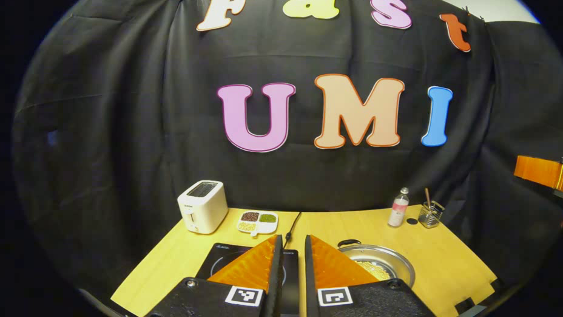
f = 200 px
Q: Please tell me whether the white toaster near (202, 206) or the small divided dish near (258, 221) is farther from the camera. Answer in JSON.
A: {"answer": "small divided dish"}
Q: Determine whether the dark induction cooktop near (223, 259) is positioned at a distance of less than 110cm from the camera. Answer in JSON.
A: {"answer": true}
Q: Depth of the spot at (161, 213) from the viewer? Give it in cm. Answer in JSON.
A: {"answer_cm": 79.1}
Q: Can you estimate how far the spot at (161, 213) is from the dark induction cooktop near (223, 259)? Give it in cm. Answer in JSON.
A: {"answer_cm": 53.3}
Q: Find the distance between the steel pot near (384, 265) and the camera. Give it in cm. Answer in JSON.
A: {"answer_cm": 40.8}
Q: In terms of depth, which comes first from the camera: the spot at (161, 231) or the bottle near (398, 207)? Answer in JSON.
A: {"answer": "bottle near (398, 207)"}
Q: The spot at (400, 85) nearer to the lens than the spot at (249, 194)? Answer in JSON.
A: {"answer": true}
